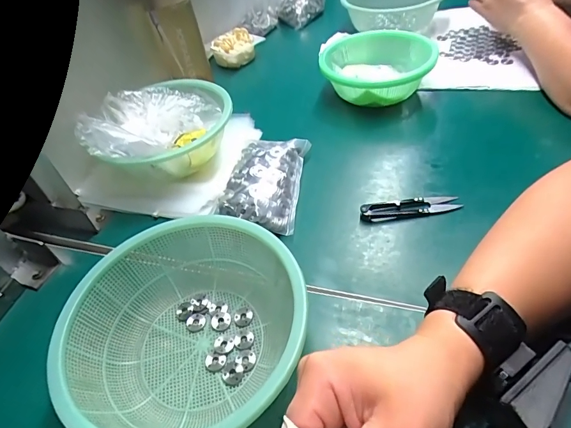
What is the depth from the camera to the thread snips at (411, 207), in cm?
40.4
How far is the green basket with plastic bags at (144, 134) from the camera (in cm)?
50.1
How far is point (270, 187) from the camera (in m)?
0.428
